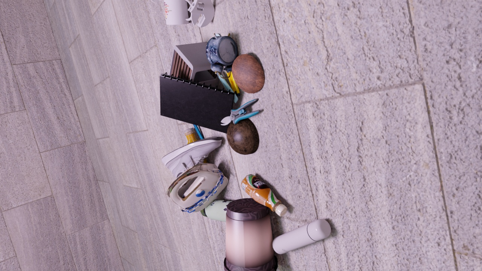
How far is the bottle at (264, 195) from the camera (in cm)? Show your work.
Edge pixels: (243, 178), (286, 213)
Actual span across the view ~ 16.5 cm
Span in pixels = sqrt((286 - 243)**2 + (213 - 178)**2) = 55 px
Focal length ~ 350 px
Distance from the camera = focal length * actual span / span in pixels = 350 * 16.5 / 55 = 105.0 cm
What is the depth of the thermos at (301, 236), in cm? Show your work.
Edge pixels: (272, 247), (330, 226)
Actual span across the view ~ 17.2 cm
Span in pixels = sqrt((330 - 272)**2 + (247 - 226)**2) = 62 px
Distance from the camera = focal length * actual span / span in pixels = 350 * 17.2 / 62 = 97.1 cm
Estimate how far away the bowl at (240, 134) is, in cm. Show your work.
Edge pixels: (246, 118), (246, 154)
Actual span across the view ~ 11.2 cm
Span in pixels = 154 - 118 = 36 px
Distance from the camera = focal length * actual span / span in pixels = 350 * 11.2 / 36 = 108.9 cm
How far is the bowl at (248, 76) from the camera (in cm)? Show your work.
Edge pixels: (248, 54), (248, 93)
Actual span across the view ~ 11.1 cm
Span in pixels = 93 - 54 = 39 px
Distance from the camera = focal length * actual span / span in pixels = 350 * 11.1 / 39 = 99.6 cm
